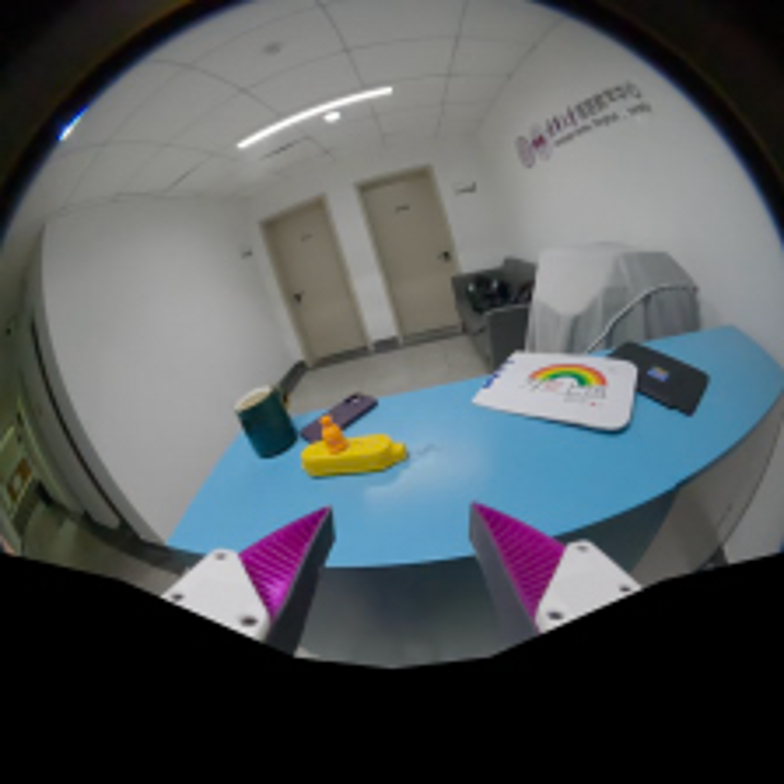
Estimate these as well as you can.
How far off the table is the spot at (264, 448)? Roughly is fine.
1 inch

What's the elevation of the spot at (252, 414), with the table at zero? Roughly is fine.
4 inches

